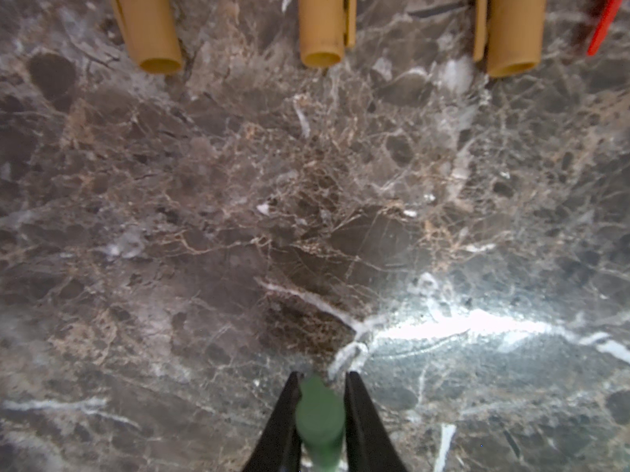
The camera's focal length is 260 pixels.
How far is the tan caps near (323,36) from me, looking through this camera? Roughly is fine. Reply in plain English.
The depth of the tan caps near (323,36) is 8 cm.

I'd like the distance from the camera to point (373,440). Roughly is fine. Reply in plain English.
Looking through the camera, point (373,440) is about 6 cm away.

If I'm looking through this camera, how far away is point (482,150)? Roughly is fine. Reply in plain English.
The image puts point (482,150) at a depth of 9 cm.

